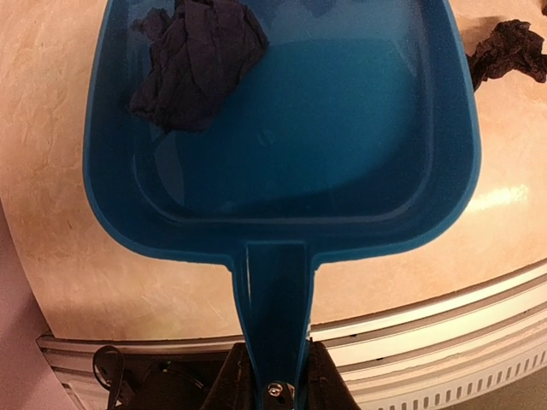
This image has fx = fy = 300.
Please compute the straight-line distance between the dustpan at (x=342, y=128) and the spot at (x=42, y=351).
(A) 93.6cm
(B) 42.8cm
B
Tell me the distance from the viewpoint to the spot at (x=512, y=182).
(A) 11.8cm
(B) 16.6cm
B
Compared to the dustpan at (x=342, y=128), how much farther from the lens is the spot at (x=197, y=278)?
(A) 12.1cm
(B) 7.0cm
A
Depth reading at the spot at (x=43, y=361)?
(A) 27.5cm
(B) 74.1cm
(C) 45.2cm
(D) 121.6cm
A
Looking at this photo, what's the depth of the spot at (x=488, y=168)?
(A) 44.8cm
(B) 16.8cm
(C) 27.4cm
B
